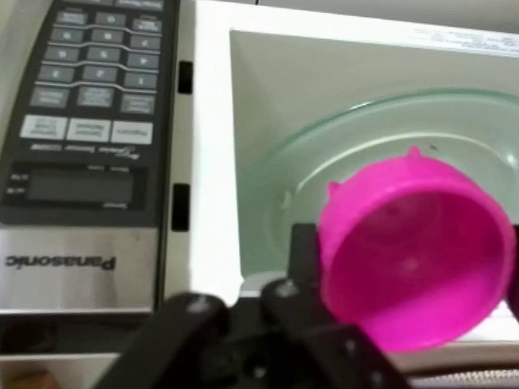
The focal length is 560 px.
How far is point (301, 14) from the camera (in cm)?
41.7
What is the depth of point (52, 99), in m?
0.279
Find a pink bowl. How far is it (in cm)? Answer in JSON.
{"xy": [415, 229], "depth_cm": 18.3}
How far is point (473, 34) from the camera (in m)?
0.449
